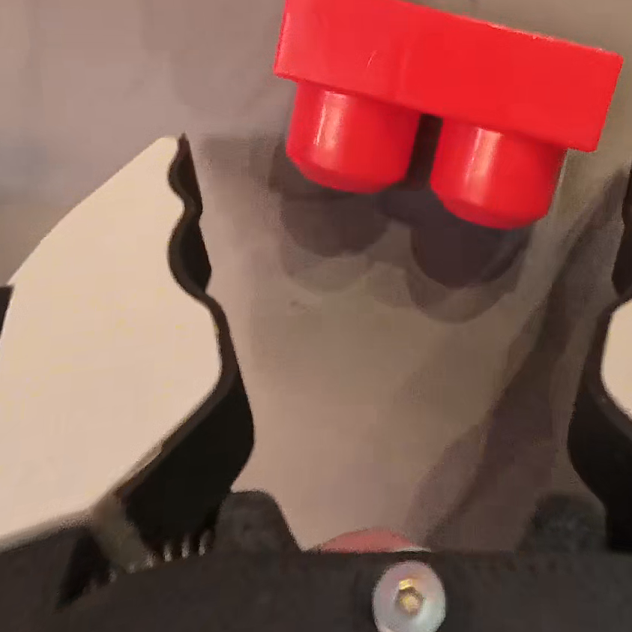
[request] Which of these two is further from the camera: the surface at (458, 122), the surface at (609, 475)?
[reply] surface at (458, 122)
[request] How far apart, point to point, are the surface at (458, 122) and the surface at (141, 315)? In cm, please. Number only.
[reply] 6.5
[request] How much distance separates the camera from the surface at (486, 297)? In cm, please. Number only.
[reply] 14.5
